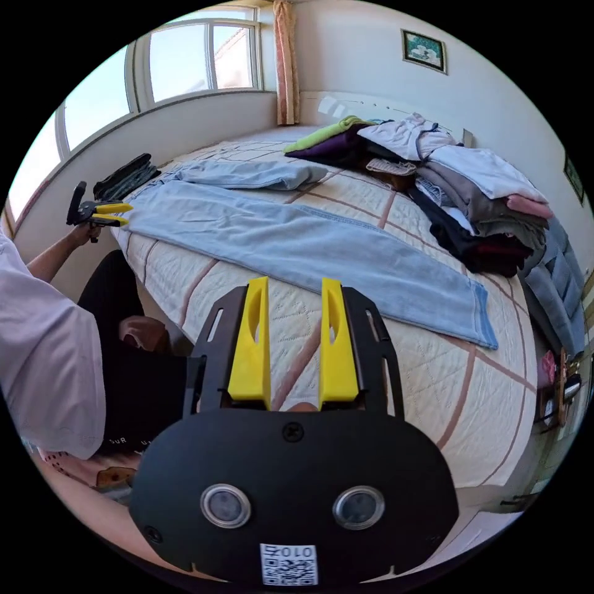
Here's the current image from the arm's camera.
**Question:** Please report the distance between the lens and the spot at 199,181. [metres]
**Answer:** 0.34 m

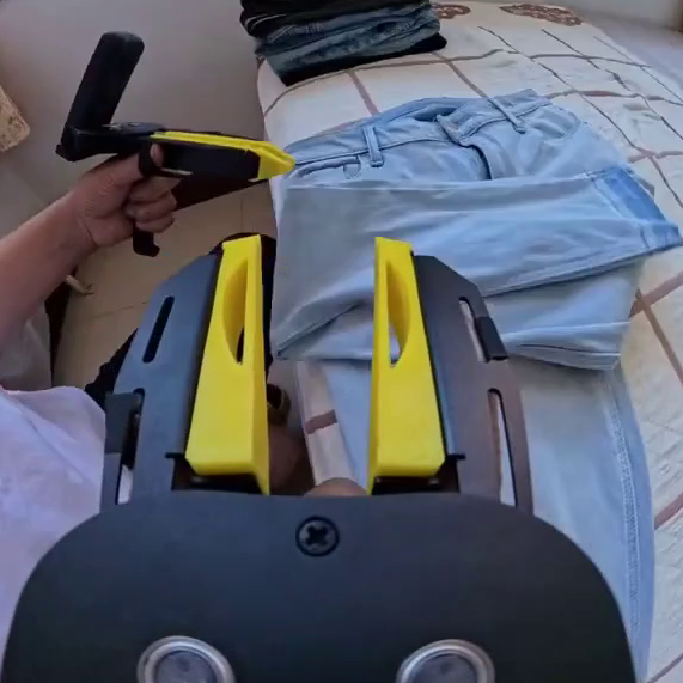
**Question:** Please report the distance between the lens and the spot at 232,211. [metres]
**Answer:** 1.08 m

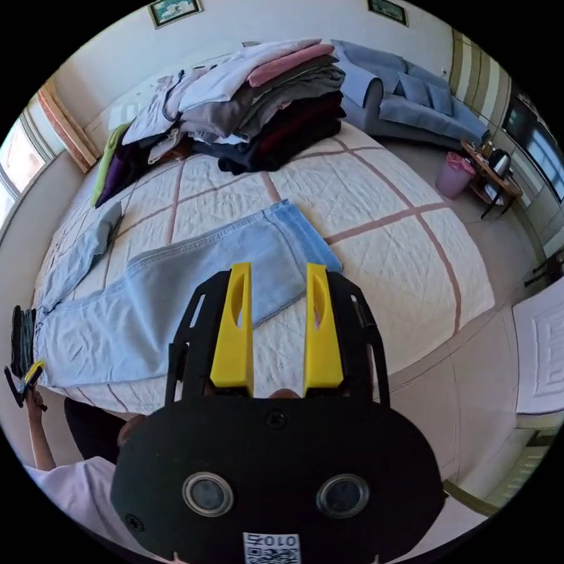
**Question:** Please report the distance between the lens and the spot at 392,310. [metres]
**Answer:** 0.15 m

